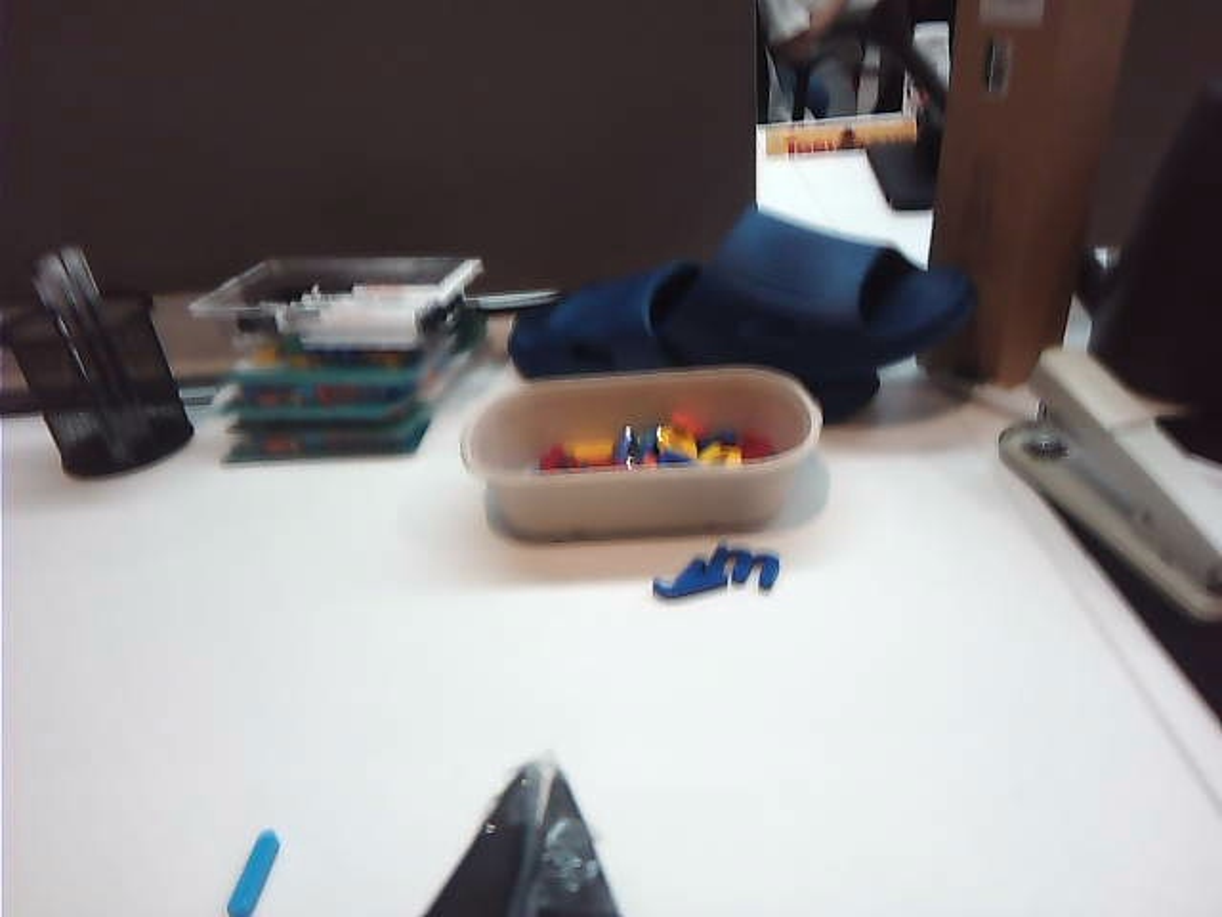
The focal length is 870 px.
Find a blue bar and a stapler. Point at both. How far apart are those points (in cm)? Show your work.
Blue bar: pixel (251, 872), depth: about 30.0 cm
Stapler: pixel (1127, 488), depth: about 41.0 cm
Gap across the image: about 38.7 cm
Depth gap = 41.0 - 30.0 = 11.0 cm
Total distance = sqrt(gap across the image^2 + depth gap^2) = sqrt(38.7^2 + 11.0^2) = 40.2 cm
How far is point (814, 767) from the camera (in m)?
0.32
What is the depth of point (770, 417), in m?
0.50
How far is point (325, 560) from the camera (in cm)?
46.8
